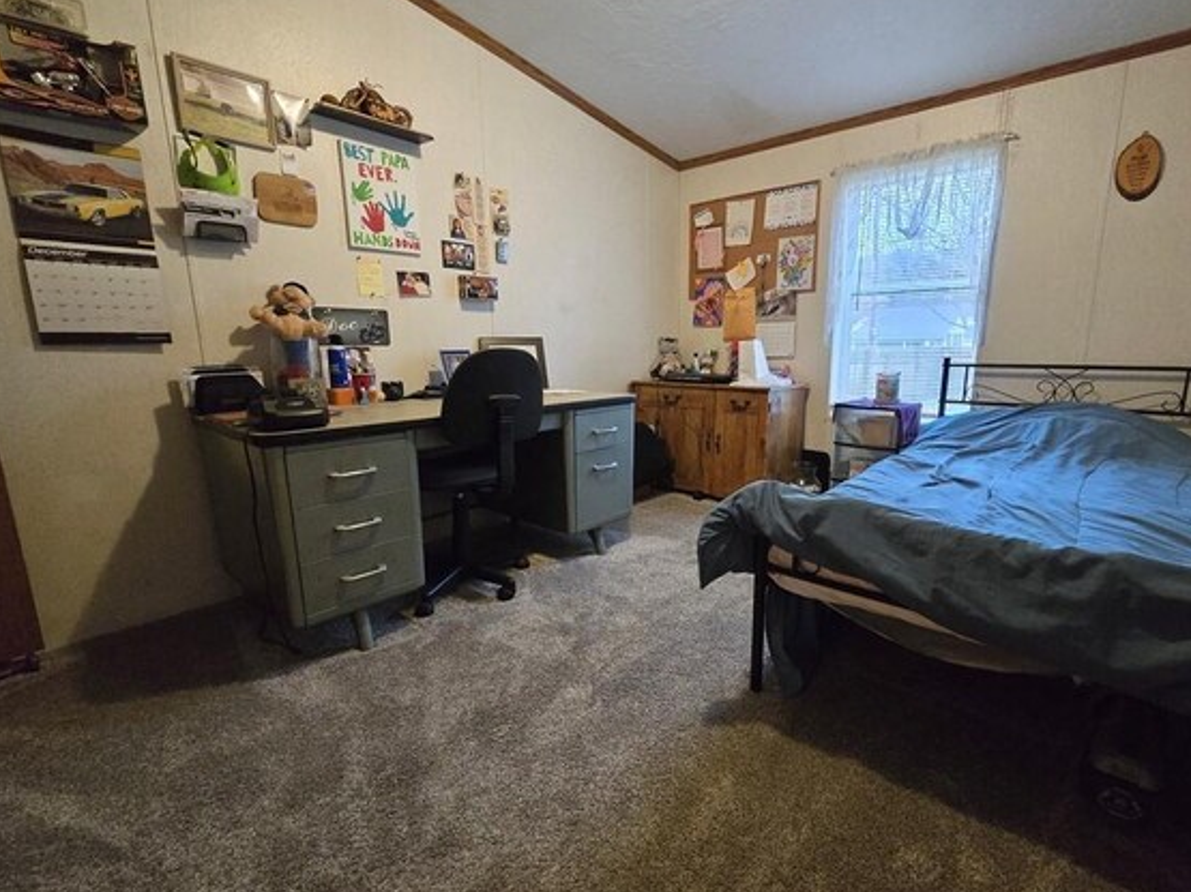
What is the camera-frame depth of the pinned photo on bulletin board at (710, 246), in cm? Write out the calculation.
Edges: (709, 227), (709, 270)
True size across the view ≈ 30.8 cm
Size in pixels = 270 - 227 = 43 px
Focal length ≈ 540 px
Depth = focal length * true size / size in pixels = 540 * 30.8 / 43 = 386.8 cm
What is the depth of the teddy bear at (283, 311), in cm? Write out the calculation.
Edges: (254, 322), (323, 322)
True size across the view ≈ 26.4 cm
Size in pixels = 323 - 254 = 69 px
Depth = focal length * true size / size in pixels = 540 * 26.4 / 69 = 206.6 cm
